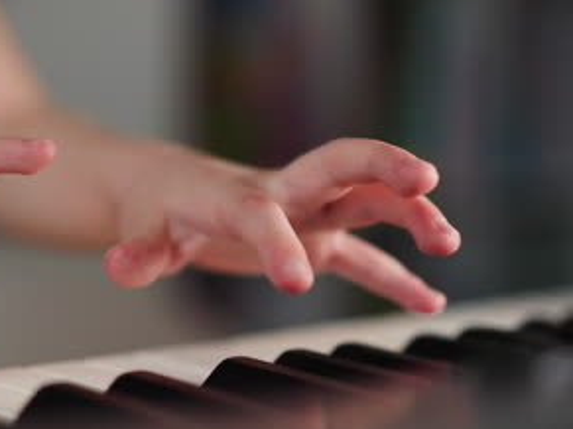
The black piano key at (83, 412) sits 44.6 centimeters from the camera.
